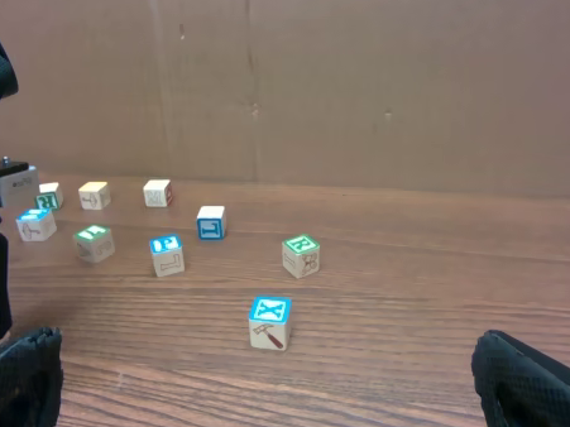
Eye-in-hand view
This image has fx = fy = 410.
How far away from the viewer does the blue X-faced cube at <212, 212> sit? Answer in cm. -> About 49.3 centimetres from the camera.
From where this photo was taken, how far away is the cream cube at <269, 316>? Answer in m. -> Depth: 0.325 metres.
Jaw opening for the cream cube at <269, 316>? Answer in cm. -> roughly 3.3 centimetres
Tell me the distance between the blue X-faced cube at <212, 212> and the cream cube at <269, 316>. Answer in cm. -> 19.8 centimetres
